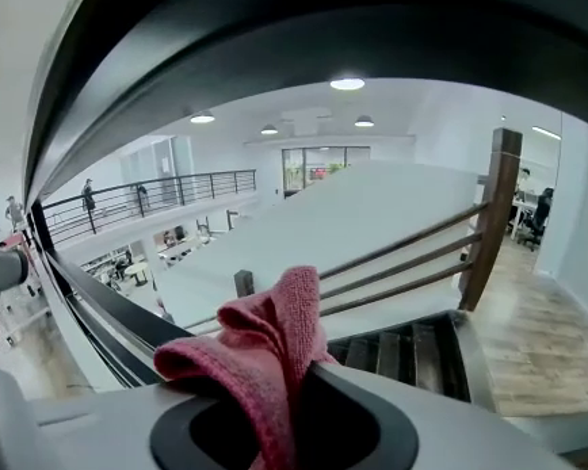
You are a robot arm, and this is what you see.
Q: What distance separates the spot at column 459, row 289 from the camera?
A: About 1.15 m from the camera.
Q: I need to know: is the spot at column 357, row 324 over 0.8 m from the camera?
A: Yes.
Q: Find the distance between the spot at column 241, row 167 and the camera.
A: Maybe 7.16 m.
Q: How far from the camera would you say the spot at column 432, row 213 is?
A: 1.15 m, roughly.
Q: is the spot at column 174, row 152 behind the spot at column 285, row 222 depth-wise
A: Yes.
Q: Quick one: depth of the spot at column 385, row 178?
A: 1.25 m, roughly.
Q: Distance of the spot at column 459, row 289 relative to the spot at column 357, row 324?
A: Around 0.84 m, point to point.
